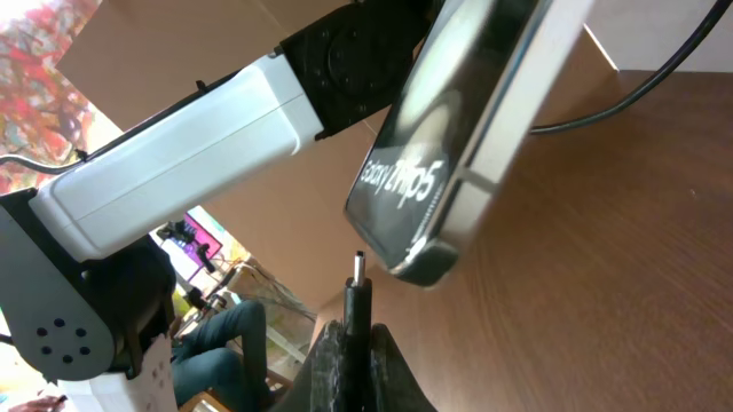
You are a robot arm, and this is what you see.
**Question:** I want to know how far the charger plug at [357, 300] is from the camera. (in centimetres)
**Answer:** about 8.9 cm

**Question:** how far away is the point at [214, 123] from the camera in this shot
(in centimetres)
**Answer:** about 21.1 cm

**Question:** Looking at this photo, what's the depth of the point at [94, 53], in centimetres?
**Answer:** about 72.8 cm

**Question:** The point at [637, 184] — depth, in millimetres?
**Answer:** about 438 mm

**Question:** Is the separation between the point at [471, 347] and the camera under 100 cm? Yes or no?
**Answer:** yes

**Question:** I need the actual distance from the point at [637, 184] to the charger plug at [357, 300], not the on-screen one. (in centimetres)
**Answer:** about 48.1 cm

